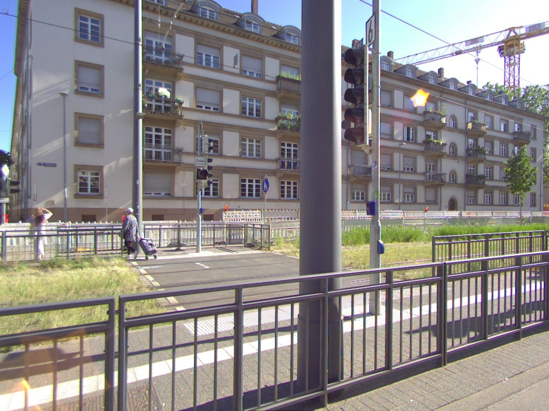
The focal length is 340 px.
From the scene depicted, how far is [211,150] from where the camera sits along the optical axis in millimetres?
25902

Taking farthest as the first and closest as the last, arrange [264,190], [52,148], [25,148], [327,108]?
[25,148] > [52,148] > [264,190] > [327,108]

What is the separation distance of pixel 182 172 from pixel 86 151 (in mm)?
6116

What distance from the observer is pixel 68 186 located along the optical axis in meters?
21.2

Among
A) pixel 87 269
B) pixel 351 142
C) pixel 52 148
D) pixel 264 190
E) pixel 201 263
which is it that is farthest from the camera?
pixel 52 148

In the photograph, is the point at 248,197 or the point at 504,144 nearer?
the point at 248,197

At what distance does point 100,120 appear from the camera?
2206 cm

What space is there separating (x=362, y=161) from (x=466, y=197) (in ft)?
58.8

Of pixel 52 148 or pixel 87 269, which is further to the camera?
pixel 52 148

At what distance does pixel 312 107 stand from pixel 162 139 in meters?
23.7

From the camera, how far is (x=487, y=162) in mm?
43859

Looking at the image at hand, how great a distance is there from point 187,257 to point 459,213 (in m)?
23.4

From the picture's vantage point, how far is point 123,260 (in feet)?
32.0

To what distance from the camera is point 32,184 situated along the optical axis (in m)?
19.8

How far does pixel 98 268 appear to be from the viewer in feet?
27.0

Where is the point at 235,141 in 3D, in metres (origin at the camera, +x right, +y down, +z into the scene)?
(-3.05, -4.80, 26.61)

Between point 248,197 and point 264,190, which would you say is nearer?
point 264,190

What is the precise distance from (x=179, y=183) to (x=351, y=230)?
14.0m

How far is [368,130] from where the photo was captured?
16.4 feet

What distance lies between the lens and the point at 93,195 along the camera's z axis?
21.8 meters

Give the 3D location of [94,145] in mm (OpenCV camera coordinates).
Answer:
(-11550, -3740, 21893)

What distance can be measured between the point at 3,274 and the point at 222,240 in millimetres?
9314

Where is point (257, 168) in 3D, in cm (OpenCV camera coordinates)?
(-134, -287, 2748)
